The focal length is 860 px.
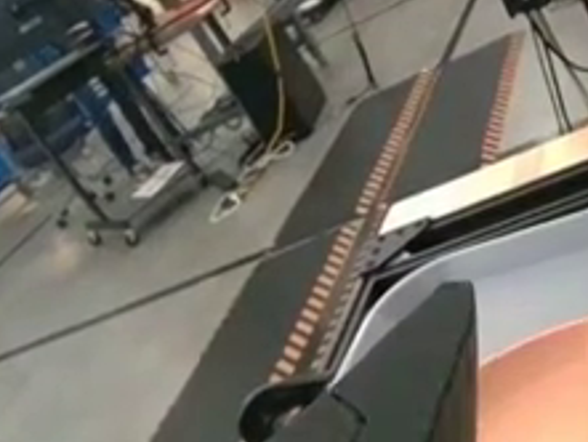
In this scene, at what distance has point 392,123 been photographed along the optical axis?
3.87 metres

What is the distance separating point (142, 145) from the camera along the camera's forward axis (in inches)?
191.41

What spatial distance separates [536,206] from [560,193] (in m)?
0.03

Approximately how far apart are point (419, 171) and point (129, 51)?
6.766 ft

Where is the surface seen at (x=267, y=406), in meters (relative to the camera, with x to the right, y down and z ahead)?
(-0.016, 0.136, 0.661)

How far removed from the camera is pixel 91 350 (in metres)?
3.65

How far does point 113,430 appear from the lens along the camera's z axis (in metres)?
2.94

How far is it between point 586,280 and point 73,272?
171.89 inches

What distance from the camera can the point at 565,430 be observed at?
0.48 metres

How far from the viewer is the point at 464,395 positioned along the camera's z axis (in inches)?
3.28

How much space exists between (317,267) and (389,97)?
1431 mm

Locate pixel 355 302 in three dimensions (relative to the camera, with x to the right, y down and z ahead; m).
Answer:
(0.055, 0.068, 0.742)

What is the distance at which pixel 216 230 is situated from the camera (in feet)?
13.18

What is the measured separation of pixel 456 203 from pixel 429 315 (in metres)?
0.72

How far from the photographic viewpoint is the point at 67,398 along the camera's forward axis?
133.89 inches

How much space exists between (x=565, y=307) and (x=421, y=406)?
0.53 m

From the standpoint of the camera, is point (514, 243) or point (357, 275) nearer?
point (514, 243)

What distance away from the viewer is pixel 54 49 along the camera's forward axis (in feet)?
15.12

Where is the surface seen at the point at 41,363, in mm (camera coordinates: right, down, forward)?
(-1018, 584, 3886)
